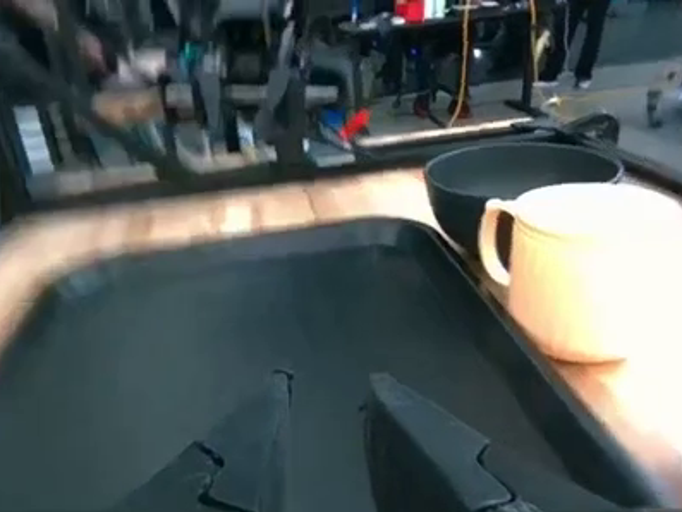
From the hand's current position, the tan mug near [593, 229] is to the right.
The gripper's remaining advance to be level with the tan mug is 0.21 metres.
